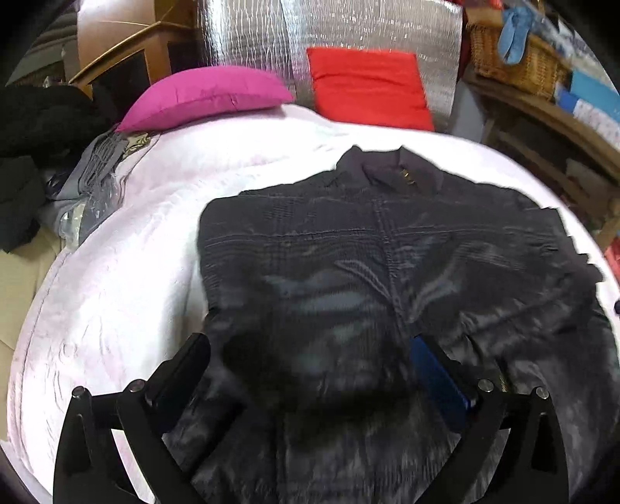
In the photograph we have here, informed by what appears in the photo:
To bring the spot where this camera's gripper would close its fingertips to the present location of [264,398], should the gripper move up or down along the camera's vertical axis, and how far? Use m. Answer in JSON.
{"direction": "down", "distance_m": 0.043}

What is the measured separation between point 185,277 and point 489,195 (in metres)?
0.408

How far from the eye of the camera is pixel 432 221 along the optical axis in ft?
0.620

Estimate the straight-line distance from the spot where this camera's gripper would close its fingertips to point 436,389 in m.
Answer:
0.076

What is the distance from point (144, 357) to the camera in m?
0.158

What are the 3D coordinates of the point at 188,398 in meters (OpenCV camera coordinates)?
(-0.048, 0.052, 0.074)

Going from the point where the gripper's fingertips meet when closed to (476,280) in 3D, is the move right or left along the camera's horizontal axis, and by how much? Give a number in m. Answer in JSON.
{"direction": "right", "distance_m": 0.125}

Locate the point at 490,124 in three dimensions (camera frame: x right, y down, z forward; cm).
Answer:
(83.3, -65.2, 70.8)

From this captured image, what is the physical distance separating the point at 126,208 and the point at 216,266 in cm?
38.7

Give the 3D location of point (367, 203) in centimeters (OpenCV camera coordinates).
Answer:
(5.5, -5.9, 21.6)

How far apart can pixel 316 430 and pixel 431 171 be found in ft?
1.180

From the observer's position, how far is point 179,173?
41.4 centimetres

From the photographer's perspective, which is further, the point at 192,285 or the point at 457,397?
the point at 192,285

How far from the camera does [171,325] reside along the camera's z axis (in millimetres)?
172

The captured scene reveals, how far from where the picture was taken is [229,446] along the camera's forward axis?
10.1 centimetres

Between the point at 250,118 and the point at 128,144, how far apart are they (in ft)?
0.952

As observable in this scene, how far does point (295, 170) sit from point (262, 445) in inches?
14.75

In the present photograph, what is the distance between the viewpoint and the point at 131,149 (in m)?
0.374

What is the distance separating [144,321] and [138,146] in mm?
434

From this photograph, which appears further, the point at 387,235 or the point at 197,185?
the point at 197,185

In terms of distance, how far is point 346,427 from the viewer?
11.1 centimetres

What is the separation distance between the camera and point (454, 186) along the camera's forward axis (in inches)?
11.28

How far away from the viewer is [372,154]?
1.162 feet

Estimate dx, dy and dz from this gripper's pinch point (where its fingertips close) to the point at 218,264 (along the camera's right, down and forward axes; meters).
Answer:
(-0.069, -0.036, 0.042)

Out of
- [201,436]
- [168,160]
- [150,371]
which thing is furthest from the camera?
[168,160]

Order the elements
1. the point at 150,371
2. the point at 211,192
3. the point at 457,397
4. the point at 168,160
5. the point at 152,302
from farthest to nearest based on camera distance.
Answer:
1. the point at 168,160
2. the point at 211,192
3. the point at 152,302
4. the point at 150,371
5. the point at 457,397

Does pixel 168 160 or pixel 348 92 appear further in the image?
pixel 348 92
